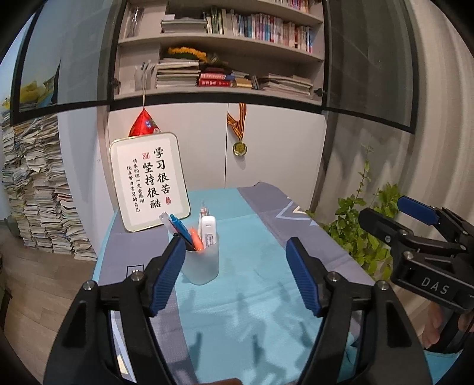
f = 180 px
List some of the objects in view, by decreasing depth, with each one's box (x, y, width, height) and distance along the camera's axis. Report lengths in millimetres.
- gold medal: [233, 141, 14, 15]; 779 mm
- yellow flower garland: [168, 47, 39, 15]; 650 mm
- book: [198, 79, 34, 8]; 639 mm
- book: [200, 73, 35, 8]; 626 mm
- red hanging ornament: [128, 107, 33, 30]; 567 mm
- white pen holder: [134, 68, 19, 23]; 567 mm
- white calligraphy sign: [110, 133, 80, 99]; 431 mm
- white pen holder: [181, 234, 38, 51]; 282 mm
- orange marker: [190, 227, 14, 24]; 280 mm
- blue pen: [169, 214, 24, 30]; 274 mm

